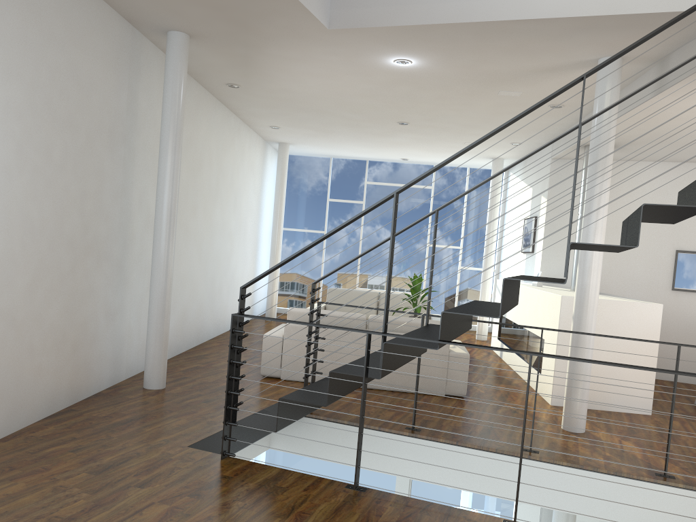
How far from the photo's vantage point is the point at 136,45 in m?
4.04

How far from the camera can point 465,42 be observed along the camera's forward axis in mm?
3754

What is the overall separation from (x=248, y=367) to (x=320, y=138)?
351 centimetres

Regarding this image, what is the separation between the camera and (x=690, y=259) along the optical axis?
6092mm

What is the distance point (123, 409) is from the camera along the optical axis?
359 cm

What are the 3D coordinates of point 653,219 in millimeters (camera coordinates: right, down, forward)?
(1469, -277, 2897)

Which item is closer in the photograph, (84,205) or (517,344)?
(84,205)

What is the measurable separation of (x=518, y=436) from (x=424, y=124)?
3.60m

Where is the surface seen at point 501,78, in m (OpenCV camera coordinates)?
(1.13, -1.46, 4.43)

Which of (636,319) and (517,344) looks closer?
(636,319)

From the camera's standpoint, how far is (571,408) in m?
3.91

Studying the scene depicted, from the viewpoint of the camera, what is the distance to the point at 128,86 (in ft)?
13.0

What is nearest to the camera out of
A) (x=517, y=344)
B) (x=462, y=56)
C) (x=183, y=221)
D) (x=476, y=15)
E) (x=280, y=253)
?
(x=476, y=15)

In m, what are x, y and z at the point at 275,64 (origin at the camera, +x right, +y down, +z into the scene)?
(-0.55, -1.60, 4.56)

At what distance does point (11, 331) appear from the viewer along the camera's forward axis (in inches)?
116

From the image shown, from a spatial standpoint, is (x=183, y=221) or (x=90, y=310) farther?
(x=183, y=221)

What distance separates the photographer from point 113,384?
4121 millimetres

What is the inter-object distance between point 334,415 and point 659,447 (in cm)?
202

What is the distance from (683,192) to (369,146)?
521 cm

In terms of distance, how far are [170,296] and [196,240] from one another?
5.11 ft

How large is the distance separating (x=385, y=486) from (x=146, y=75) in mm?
6959

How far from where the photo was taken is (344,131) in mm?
6938

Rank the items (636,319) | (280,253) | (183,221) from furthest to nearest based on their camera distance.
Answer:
(280,253), (183,221), (636,319)
